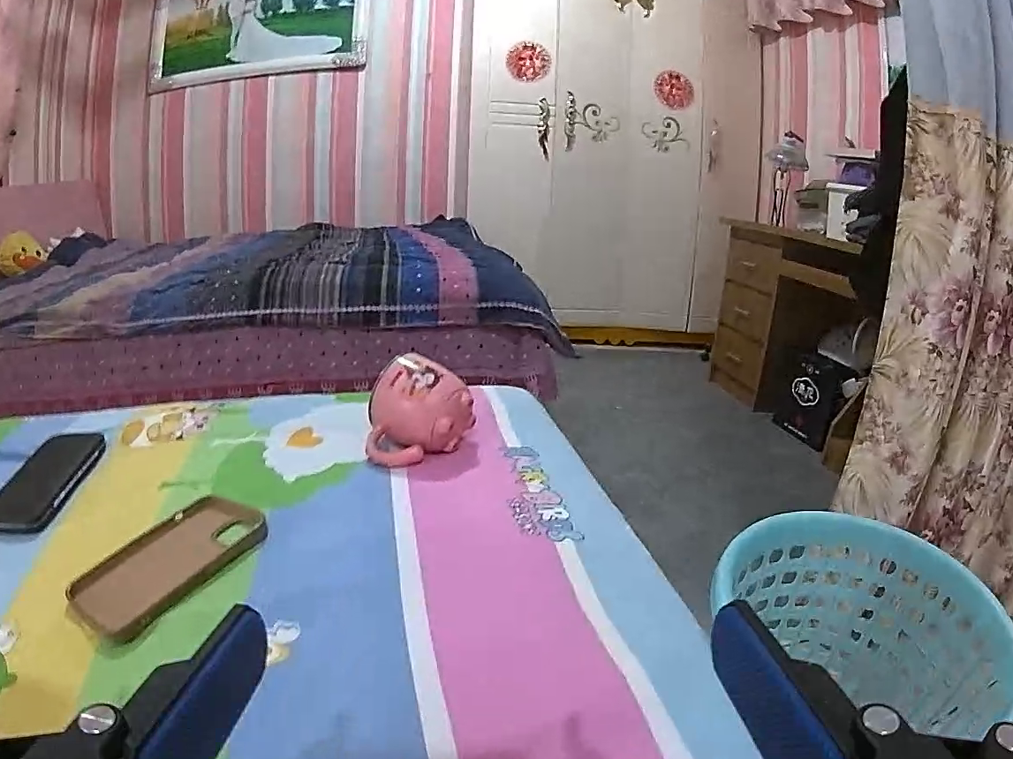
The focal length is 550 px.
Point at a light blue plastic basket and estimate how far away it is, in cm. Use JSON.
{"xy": [859, 597], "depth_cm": 36.9}
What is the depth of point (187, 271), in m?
1.268
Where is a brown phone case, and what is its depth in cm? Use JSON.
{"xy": [167, 561], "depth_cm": 31.8}
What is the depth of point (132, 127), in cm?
230.8
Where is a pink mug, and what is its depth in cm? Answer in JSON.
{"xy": [422, 406], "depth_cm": 44.6}
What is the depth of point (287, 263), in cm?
122.6
